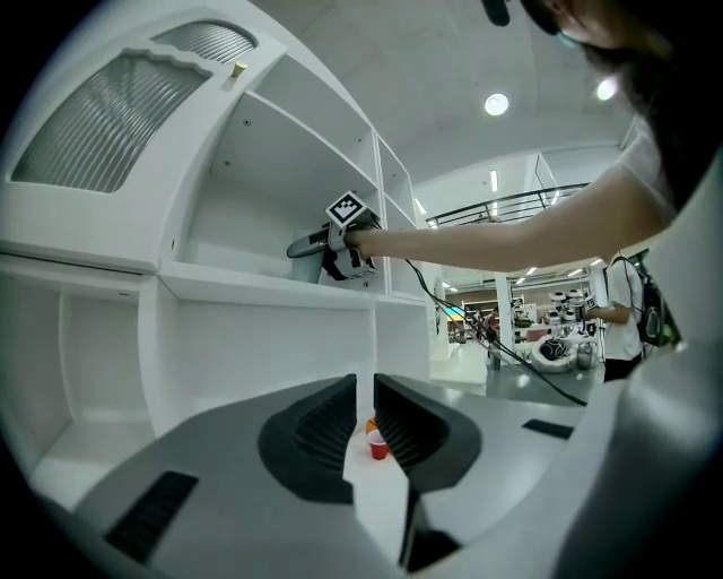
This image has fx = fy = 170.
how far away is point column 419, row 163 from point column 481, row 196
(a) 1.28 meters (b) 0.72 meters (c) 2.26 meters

(c)

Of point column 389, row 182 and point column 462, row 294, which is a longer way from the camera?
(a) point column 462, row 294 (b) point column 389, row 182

(a)

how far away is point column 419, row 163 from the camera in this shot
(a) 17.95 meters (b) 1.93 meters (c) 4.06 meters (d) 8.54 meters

(c)

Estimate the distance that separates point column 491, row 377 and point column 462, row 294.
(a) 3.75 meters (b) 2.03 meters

(a)

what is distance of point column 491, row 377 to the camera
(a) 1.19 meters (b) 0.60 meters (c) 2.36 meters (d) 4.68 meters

(c)

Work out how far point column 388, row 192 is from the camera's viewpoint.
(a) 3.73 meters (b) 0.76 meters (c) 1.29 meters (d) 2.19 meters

(b)

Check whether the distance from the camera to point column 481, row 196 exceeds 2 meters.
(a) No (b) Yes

(b)

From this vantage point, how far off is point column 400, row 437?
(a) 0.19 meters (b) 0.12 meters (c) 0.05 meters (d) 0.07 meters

(d)

